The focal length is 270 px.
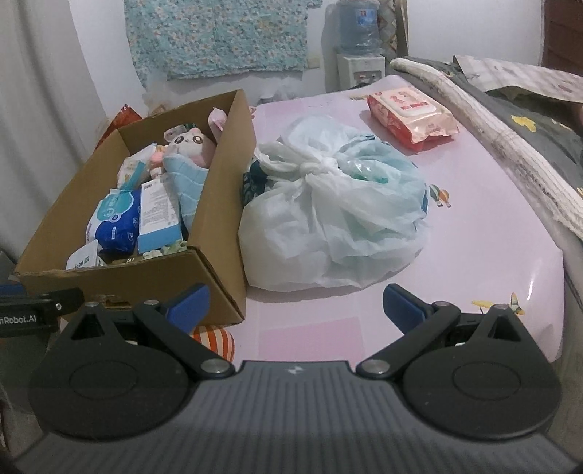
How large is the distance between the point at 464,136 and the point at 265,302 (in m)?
0.480

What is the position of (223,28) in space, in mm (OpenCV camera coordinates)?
(-459, -1263, 1325)

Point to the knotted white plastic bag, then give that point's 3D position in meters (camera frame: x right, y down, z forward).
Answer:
[328,219], at (0.029, -0.008, 0.238)

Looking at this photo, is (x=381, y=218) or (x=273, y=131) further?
(x=273, y=131)

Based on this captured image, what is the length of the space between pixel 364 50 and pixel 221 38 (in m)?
0.924

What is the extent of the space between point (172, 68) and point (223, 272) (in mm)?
1778

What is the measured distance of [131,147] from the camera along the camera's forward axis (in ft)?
1.701

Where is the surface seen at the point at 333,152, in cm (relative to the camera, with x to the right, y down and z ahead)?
(3.7, -7.5, 25.9)

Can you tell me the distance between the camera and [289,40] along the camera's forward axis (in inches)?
57.59

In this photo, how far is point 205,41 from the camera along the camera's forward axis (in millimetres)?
1351

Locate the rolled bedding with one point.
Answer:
(492, 124)

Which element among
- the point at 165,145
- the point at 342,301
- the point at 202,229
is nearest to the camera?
the point at 202,229

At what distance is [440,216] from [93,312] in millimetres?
360

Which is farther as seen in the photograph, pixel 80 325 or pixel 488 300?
pixel 488 300

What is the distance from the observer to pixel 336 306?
25.7 cm

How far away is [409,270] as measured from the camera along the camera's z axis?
0.899 feet

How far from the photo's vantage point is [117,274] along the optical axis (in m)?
0.183

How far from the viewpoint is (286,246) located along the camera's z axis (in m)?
0.242

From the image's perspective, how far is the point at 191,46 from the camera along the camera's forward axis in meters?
1.348

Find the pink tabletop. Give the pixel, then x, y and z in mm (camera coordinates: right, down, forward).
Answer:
(474, 233), at (225, 7, 288)
